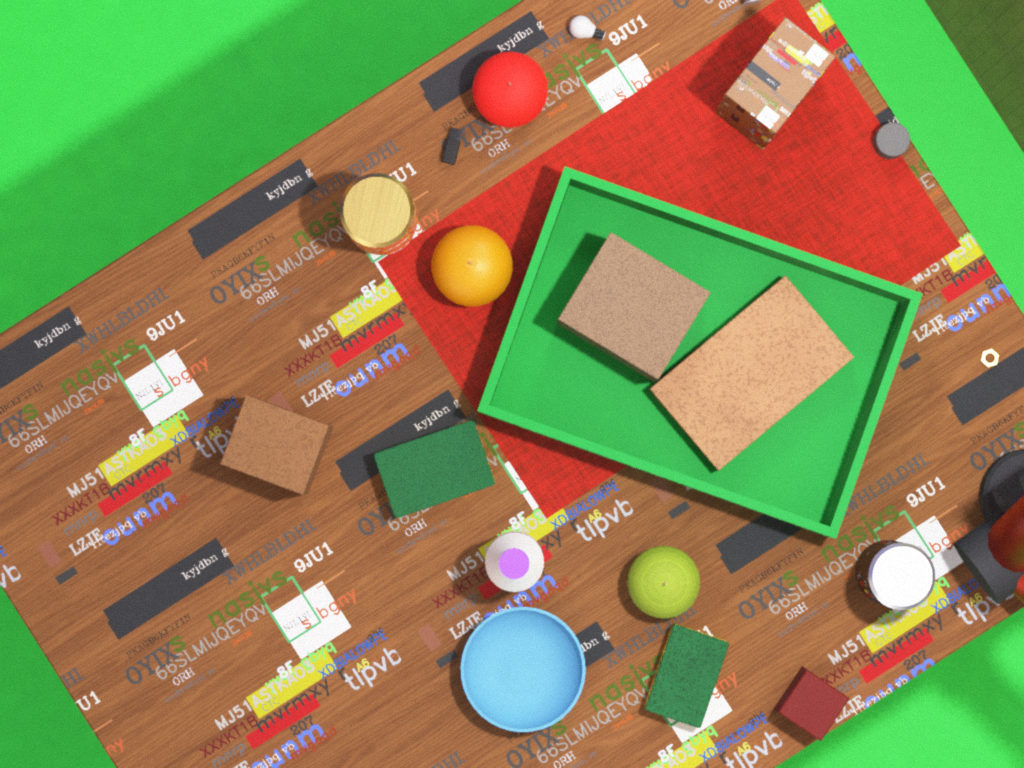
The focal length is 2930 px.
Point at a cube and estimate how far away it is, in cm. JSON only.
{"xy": [811, 703], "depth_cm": 294.2}
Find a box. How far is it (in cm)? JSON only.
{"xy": [276, 445], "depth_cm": 292.8}
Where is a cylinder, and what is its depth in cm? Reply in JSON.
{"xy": [891, 140], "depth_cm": 298.0}
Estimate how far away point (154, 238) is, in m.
3.010
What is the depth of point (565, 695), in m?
2.979
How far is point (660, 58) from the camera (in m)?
3.014
